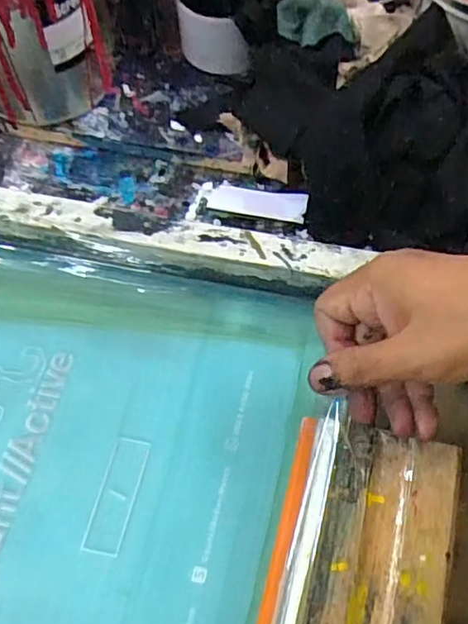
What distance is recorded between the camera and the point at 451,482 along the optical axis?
304 millimetres

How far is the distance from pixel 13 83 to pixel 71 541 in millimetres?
354

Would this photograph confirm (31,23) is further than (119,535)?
Yes

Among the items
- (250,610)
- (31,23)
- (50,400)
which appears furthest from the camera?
(31,23)

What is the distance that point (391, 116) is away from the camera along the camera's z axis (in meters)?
0.465

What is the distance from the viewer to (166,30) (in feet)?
1.777

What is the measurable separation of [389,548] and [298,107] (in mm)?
338

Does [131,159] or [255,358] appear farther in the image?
[131,159]

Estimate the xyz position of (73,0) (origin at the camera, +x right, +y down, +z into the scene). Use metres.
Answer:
(-0.115, -0.221, 0.472)

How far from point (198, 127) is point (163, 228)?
12.3 cm

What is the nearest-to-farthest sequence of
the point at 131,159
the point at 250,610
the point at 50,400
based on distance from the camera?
the point at 250,610, the point at 50,400, the point at 131,159

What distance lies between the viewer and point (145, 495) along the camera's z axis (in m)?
0.354

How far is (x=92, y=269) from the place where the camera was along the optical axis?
0.450 metres

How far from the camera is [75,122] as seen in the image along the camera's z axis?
52.4 centimetres

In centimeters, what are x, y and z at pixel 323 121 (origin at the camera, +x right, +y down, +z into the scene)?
(7.3, -14.5, 47.2)

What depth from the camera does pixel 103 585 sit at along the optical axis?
325mm

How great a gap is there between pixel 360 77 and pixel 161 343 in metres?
0.248

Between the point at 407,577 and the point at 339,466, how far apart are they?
0.231ft

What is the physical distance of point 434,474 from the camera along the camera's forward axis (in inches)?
12.11

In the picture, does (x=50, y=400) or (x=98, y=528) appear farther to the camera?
(x=50, y=400)

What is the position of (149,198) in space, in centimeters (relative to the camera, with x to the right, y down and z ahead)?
(-6.8, -8.9, 49.6)

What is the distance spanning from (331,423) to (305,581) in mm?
92

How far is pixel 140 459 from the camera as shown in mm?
368
